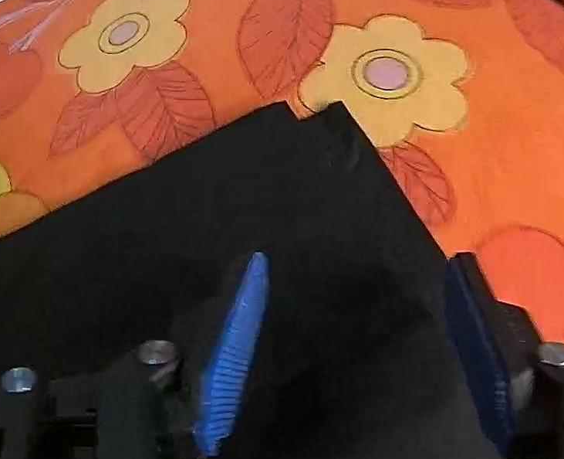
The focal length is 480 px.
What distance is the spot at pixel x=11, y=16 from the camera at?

approx. 21.8 centimeters

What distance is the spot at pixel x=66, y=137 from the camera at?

approx. 17.4 centimeters

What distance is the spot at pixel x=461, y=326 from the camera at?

approx. 10.2 centimeters

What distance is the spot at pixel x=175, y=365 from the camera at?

approx. 8.3 centimeters

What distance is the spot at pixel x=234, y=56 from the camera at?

approx. 18.0 centimeters

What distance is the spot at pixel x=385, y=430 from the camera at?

approx. 11.6 centimeters

